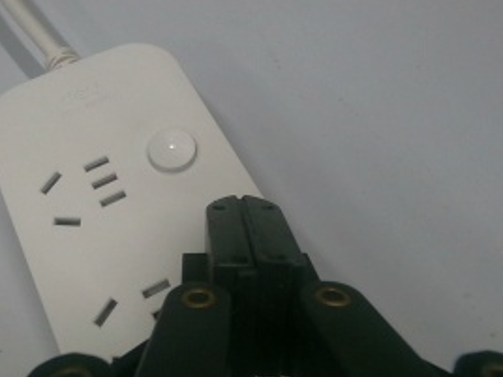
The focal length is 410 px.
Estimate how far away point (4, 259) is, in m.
0.14
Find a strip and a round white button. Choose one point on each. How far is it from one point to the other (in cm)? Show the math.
Strip: at (98, 214), depth ~ 11.6 cm
Round white button: at (171, 150), depth ~ 12.2 cm
Gap in the image plane ~ 2.8 cm
Depth gap = 12.2 - 11.6 = 0.6 cm
Total distance = sqrt(gap in the image plane**2 + depth gap**2) = sqrt(2.8**2 + 0.6**2) = 2.9 cm
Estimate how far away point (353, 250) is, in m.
0.14
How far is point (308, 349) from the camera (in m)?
0.06
